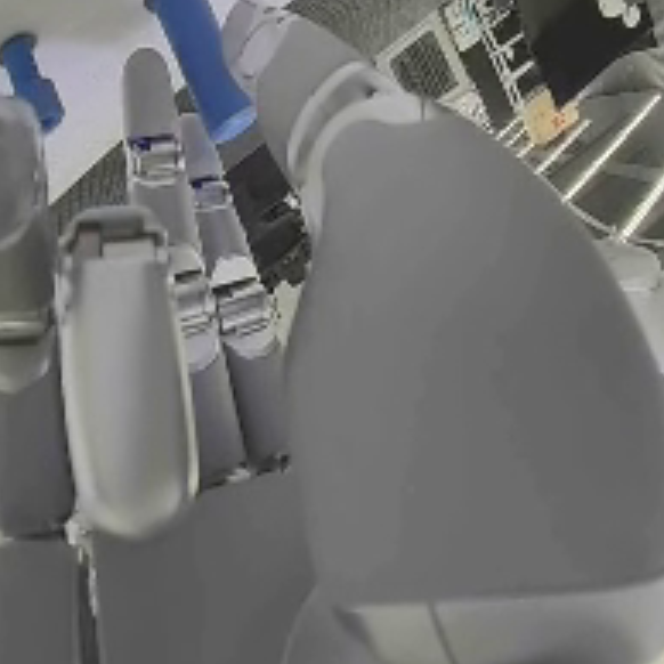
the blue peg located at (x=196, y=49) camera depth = 112 mm.
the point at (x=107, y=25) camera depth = 114 mm.
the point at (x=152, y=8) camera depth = 116 mm.
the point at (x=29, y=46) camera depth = 92 mm.
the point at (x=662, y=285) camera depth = 387 mm.
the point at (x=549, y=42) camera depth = 2311 mm.
